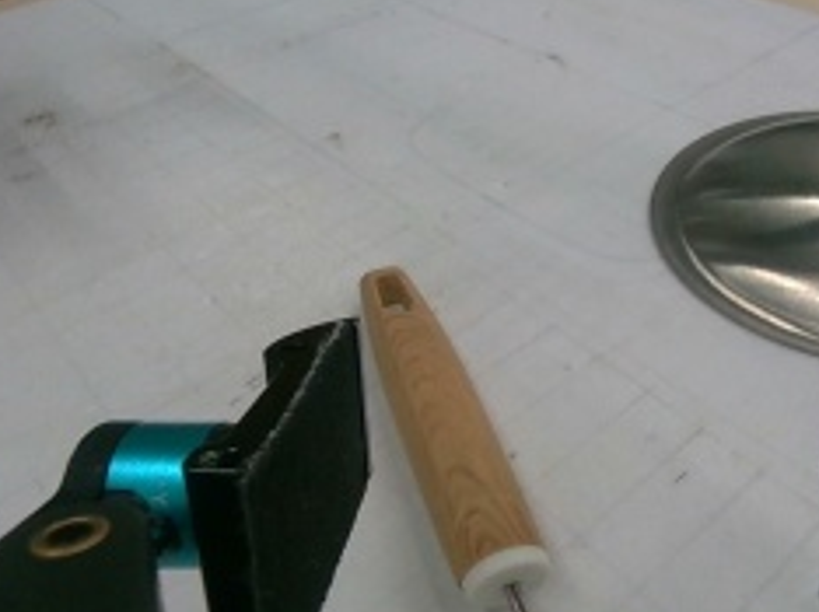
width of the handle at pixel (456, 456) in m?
~0.022 meters
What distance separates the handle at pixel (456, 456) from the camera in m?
~0.181 meters
